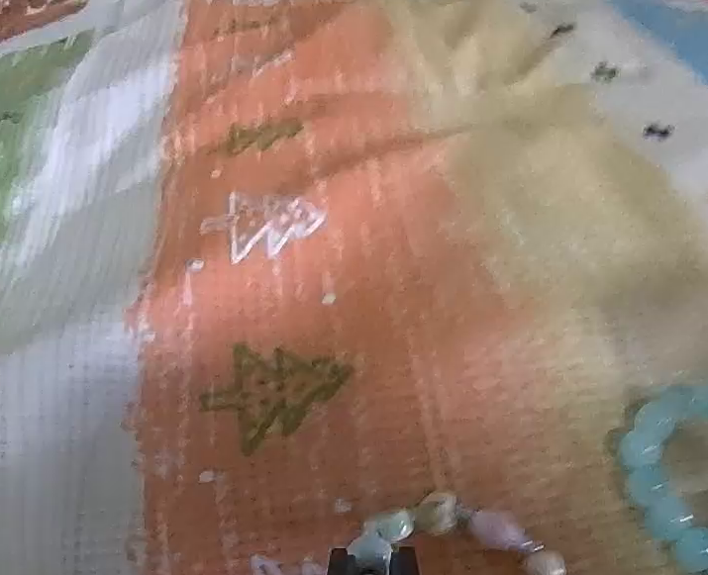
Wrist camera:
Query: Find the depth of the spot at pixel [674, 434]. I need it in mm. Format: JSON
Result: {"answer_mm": 150}
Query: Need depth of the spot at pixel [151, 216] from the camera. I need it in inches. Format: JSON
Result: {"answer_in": 8.8}
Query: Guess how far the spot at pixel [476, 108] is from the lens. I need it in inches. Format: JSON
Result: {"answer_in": 10.9}
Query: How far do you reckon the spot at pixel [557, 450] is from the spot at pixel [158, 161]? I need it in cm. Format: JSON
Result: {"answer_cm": 19.7}
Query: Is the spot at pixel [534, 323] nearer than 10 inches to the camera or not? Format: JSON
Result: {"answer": true}
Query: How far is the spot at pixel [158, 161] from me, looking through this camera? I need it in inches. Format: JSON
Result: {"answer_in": 9.9}
